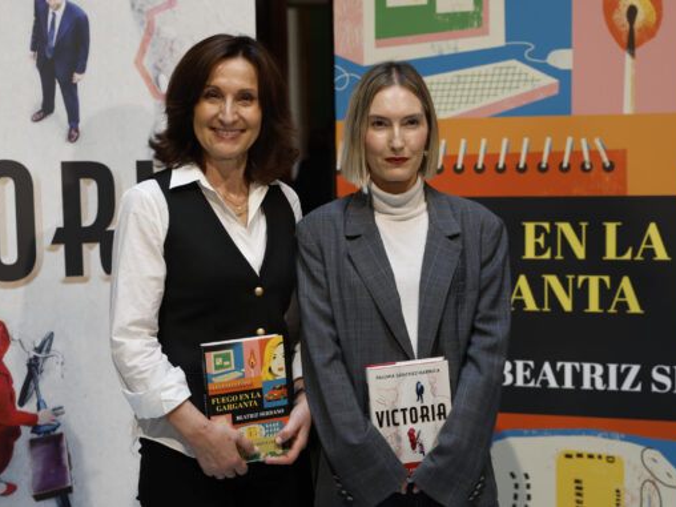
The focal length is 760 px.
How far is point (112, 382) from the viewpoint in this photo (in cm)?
261

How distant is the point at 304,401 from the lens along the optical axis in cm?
171

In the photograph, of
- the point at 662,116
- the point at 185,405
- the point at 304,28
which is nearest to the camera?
the point at 185,405

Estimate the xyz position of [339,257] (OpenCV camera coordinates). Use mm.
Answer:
(4, 9, 1641)

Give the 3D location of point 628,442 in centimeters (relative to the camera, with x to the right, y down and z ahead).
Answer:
(96, 63, 251)

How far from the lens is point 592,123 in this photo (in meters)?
2.49

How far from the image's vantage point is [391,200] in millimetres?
1660

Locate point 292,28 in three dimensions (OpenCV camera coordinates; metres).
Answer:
(-0.27, -1.32, 4.43)

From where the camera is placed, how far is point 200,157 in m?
1.73

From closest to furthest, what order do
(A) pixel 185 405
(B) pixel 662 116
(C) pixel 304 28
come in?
(A) pixel 185 405 → (B) pixel 662 116 → (C) pixel 304 28

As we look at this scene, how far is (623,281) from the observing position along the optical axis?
8.17 ft

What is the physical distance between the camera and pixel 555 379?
8.41ft

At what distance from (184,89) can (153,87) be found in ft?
3.24

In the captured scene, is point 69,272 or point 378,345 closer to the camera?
point 378,345

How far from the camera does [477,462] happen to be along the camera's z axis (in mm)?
1589

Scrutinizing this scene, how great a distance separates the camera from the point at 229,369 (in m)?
1.60

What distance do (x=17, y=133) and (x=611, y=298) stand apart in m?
2.05

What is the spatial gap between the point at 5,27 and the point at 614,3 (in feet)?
6.53

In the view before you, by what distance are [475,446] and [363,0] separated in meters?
1.67

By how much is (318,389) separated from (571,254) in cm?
127

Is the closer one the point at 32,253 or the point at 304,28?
the point at 32,253

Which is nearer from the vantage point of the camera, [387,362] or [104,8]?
[387,362]

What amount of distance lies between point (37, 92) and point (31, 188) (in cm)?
32
